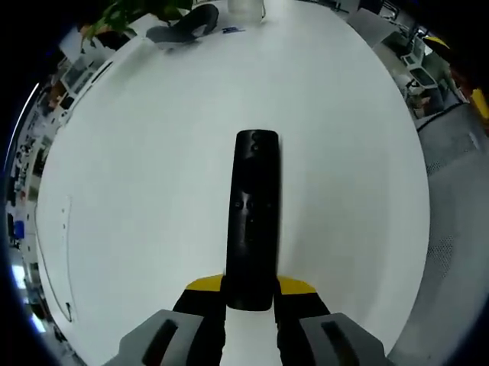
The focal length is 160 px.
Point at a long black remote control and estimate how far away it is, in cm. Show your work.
Location: (252, 217)
Edge pixels: (229, 218), (279, 222)
Size in pixels = √((279 − 229)² + (222 − 218)²) = 50 px
Physical size ≈ 3.7 cm
Distance = focal length × physical size ÷ size in pixels = 160 × 3.7 ÷ 50 = 11.8 cm
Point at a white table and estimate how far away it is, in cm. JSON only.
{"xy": [137, 168], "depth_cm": 15.3}
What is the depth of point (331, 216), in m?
0.136
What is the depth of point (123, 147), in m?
0.162
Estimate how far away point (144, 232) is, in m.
0.139
